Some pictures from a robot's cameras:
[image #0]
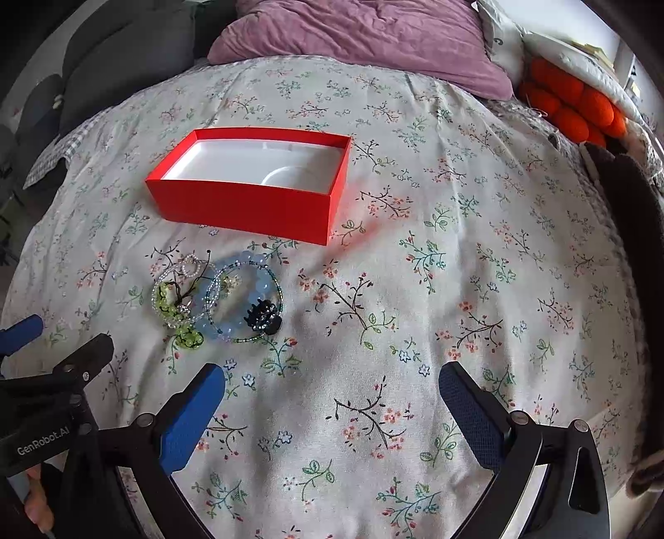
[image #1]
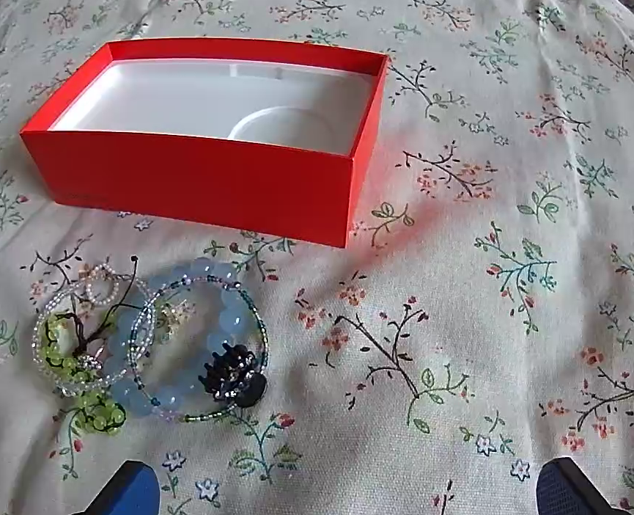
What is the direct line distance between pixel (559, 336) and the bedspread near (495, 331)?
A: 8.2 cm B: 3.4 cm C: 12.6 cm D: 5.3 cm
B

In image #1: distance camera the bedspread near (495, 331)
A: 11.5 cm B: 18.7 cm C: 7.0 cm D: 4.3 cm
B

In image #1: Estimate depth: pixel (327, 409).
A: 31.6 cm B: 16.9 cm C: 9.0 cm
B

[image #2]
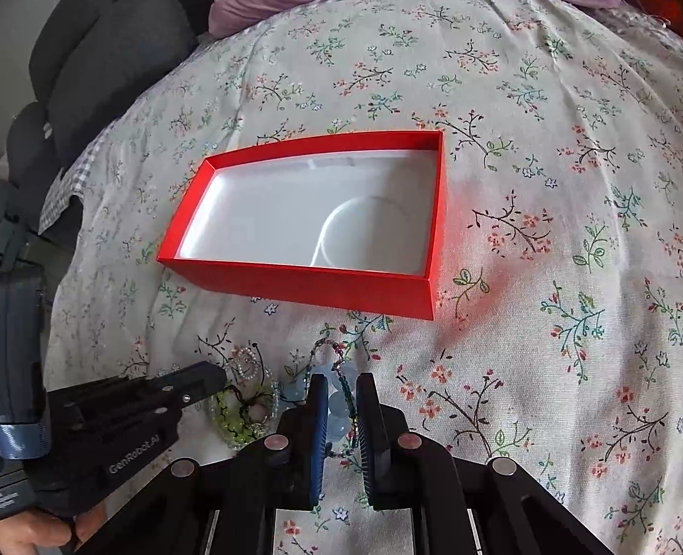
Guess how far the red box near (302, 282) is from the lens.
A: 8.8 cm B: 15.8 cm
B

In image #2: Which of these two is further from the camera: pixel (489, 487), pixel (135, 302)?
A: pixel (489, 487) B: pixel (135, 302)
B

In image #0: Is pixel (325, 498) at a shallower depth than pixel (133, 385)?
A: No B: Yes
B

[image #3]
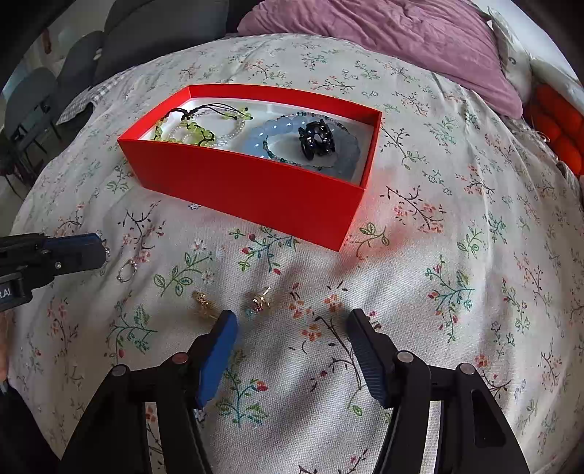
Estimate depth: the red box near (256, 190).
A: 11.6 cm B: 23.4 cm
A

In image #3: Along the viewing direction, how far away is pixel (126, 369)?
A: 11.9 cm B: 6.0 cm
B

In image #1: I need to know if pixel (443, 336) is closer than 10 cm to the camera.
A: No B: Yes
A

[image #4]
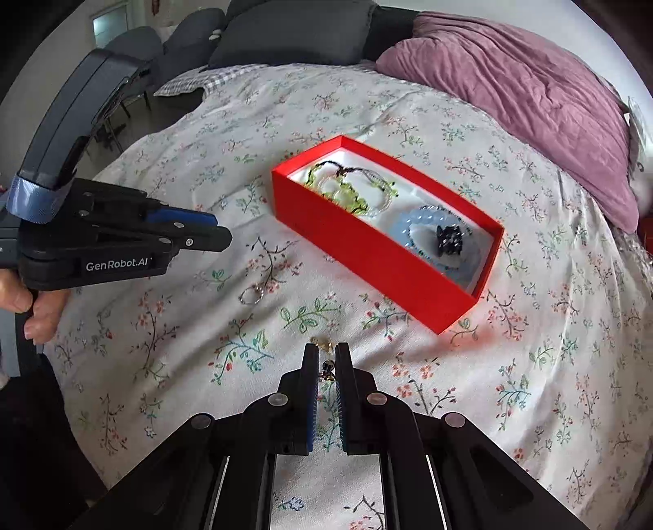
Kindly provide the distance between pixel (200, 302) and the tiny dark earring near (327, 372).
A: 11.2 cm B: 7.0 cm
A

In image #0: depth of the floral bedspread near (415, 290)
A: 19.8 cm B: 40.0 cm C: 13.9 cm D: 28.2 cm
A

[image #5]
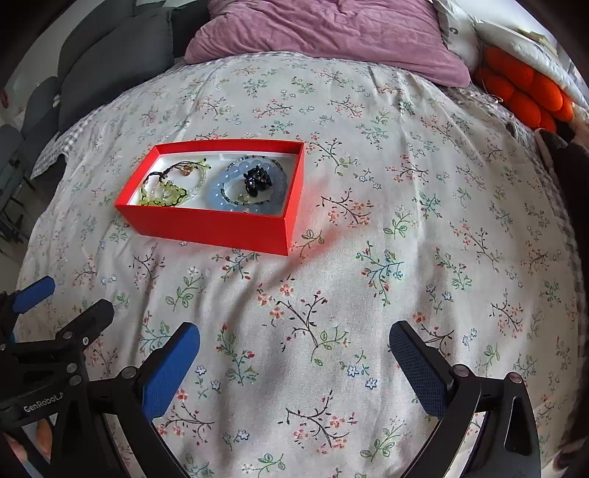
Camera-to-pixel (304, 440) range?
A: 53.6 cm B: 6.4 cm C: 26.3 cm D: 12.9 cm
D

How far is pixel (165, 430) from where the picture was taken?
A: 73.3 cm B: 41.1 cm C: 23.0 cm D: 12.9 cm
D

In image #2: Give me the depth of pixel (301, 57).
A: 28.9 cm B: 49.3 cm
A

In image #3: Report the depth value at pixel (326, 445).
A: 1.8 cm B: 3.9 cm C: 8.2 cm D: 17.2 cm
C

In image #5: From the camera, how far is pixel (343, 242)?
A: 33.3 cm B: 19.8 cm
B

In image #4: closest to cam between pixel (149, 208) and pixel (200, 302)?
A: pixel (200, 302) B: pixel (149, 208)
B

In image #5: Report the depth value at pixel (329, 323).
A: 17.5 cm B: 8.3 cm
A

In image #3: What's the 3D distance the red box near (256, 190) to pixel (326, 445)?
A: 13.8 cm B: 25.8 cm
A

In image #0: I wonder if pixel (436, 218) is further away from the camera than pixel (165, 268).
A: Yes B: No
A

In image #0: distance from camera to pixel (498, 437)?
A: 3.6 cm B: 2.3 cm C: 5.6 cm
C

